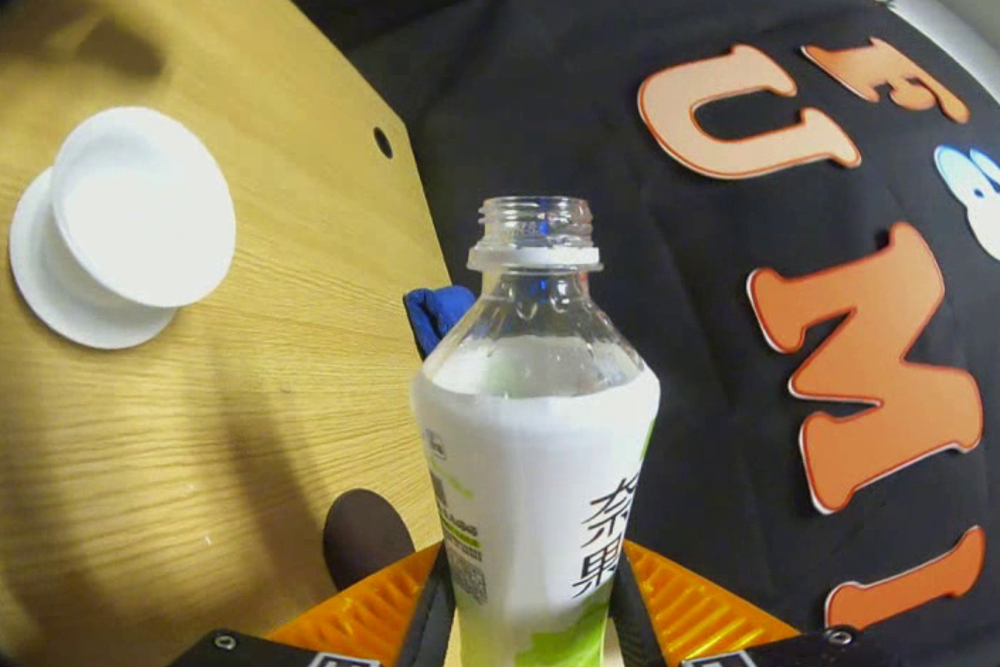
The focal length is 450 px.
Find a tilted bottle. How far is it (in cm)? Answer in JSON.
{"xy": [535, 450], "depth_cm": 8.4}
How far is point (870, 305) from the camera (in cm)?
45.3
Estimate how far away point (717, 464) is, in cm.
47.3
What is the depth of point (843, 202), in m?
0.473
